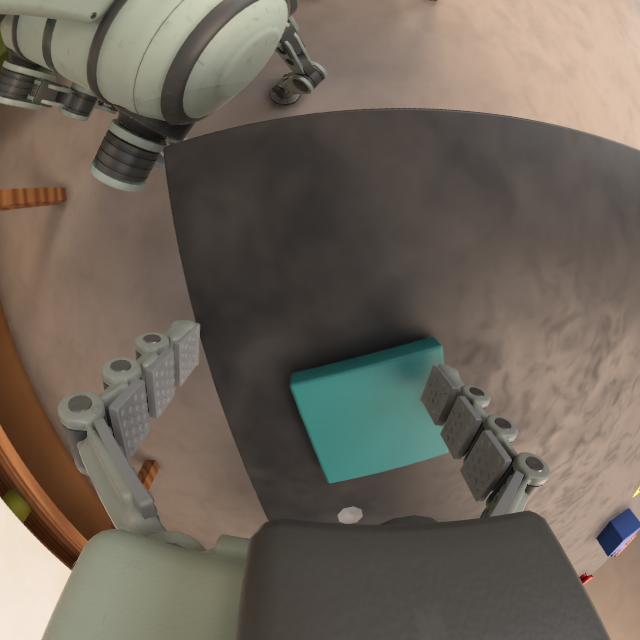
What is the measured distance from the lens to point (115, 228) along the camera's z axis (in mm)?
837

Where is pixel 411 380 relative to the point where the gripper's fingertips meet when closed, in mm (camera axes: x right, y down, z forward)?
(52, 12, 15)

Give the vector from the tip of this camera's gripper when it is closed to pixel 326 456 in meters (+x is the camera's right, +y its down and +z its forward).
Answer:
(0.006, 0.064, 0.033)

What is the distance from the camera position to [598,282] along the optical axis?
0.524 feet

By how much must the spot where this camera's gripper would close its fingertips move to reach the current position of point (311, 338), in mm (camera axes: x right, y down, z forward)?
(-3, -12, 20)

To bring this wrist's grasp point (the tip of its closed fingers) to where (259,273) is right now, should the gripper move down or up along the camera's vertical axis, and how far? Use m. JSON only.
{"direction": "up", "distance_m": 0.046}

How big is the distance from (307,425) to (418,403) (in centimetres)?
6.6

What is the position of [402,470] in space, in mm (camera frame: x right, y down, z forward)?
(62, 113, 207)

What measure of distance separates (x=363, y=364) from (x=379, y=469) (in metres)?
0.082

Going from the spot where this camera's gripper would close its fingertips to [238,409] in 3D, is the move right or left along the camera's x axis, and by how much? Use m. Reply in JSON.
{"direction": "left", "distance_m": 0.050}

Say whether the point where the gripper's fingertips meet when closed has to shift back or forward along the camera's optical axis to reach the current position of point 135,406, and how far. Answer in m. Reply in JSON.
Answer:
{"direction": "back", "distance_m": 0.065}

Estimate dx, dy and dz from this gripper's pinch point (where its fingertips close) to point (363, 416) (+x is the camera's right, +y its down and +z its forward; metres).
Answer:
(0.027, 0.034, 0.022)

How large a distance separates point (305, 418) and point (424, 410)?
0.070 meters

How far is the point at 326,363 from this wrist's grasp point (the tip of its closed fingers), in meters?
0.026

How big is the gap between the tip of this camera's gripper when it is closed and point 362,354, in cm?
3.5

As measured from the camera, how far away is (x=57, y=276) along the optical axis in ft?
2.882

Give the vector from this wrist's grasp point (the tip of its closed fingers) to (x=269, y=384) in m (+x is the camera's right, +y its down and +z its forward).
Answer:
(-0.028, 0.016, 0.030)

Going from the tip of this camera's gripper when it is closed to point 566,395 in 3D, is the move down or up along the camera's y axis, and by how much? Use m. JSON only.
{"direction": "down", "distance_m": 0.040}

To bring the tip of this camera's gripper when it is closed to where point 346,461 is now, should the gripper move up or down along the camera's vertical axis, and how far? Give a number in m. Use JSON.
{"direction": "down", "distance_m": 0.069}

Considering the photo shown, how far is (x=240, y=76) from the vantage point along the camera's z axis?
0.899 ft
